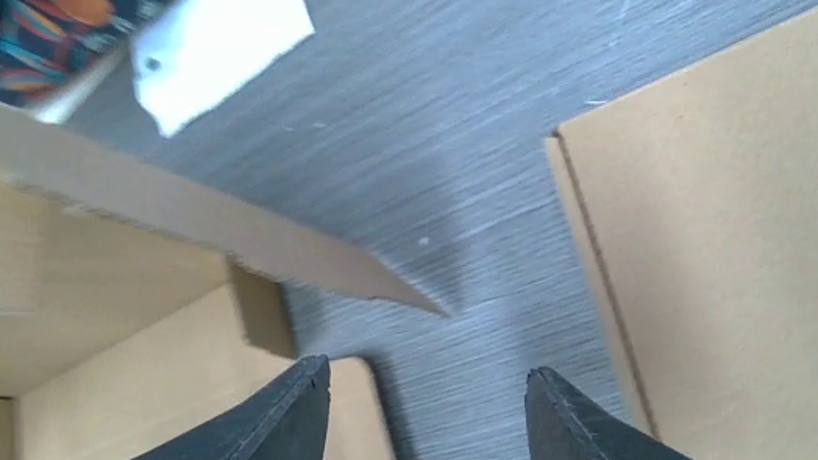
side shift to align with the white paper at (241, 14)	10.9 cm to the left
the box at (748, 197) left-right relation to gripper	Right
end effector approach offset of the white paper at (241, 14)	26.2 cm
